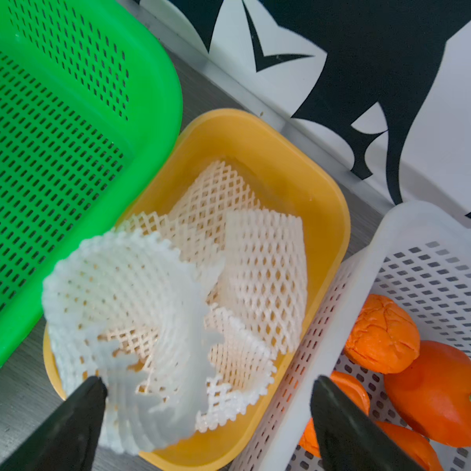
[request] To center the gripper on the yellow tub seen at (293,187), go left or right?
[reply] Right
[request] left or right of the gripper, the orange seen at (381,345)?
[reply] Right
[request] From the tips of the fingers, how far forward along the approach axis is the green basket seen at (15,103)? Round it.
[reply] 21 centimetres
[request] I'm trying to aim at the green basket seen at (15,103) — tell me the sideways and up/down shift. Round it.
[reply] Left 19 centimetres, up 8 centimetres
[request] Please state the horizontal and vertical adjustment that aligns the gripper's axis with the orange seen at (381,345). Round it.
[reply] Right 14 centimetres, down 9 centimetres
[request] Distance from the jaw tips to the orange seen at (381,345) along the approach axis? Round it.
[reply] 10 centimetres
